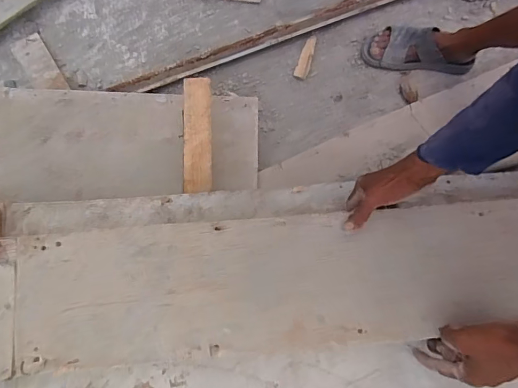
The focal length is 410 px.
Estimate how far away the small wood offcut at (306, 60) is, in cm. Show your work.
Edge pixels: (314, 35), (298, 79)
Real size ≈ 11.3 cm
Size in pixels = √((314 - 298)² + (79 - 35)²) = 47 px
Depth = focal length × real size / size in pixels = 410 × 11.3 / 47 = 98.6 cm
